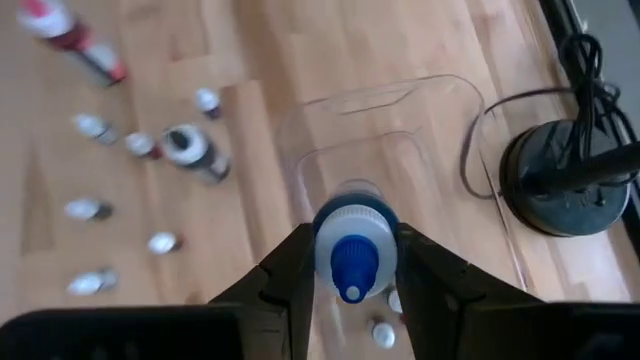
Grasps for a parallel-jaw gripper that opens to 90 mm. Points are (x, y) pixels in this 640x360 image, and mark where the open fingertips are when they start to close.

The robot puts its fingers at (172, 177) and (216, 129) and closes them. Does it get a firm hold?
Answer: Yes

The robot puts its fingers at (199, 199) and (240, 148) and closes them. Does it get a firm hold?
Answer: No

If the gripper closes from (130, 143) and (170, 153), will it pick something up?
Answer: Yes

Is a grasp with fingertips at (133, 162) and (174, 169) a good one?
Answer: No

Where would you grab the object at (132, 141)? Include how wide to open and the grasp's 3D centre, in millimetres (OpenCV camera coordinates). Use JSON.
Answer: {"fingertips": [[139, 166], [162, 133]], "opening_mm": 40, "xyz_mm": [-176, -31, 324]}

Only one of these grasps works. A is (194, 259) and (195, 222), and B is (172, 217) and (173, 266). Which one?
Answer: B

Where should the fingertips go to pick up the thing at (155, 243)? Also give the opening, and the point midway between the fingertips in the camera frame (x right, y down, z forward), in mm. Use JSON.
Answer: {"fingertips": [[172, 223], [172, 261]], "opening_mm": 36, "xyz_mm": [-148, 60, 312]}

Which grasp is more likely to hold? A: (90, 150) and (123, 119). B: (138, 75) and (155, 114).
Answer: A

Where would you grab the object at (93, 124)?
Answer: [[93, 149], [115, 116]]

